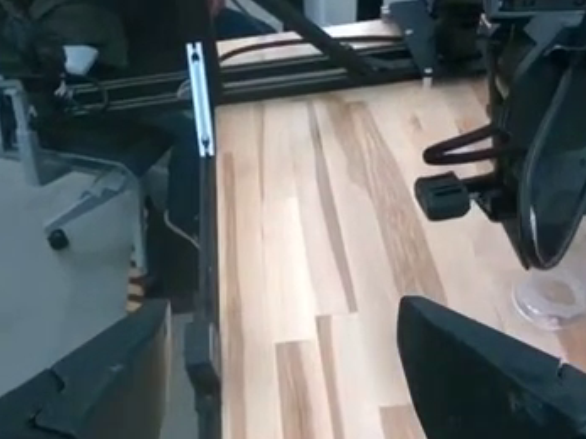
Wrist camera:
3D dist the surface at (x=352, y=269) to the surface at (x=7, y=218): 1.7 meters
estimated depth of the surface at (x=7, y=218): 1.9 meters
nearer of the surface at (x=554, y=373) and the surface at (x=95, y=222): the surface at (x=554, y=373)
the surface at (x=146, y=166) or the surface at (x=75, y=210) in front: the surface at (x=146, y=166)
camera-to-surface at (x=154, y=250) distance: 1.7 meters
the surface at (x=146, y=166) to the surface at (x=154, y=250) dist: 0.4 meters
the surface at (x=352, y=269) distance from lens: 0.6 meters
